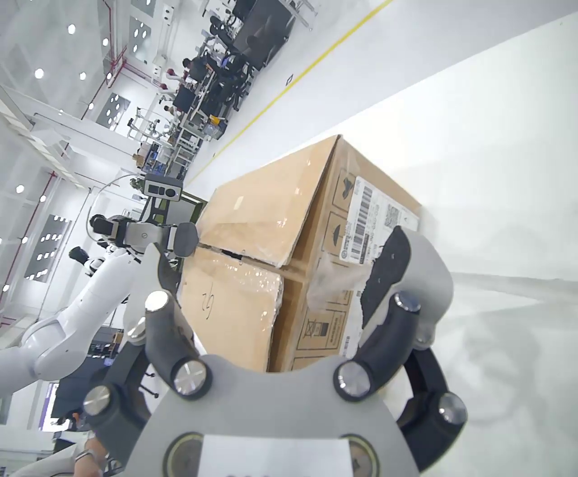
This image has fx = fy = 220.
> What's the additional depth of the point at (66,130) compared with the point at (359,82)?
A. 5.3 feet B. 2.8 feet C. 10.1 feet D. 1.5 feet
C
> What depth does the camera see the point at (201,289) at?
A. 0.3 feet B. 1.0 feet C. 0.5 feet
B
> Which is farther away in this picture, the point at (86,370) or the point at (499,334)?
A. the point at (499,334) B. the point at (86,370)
B
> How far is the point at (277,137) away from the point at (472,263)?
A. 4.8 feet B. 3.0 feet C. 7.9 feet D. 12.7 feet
C
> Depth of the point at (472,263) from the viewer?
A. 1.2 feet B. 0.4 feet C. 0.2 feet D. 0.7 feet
D
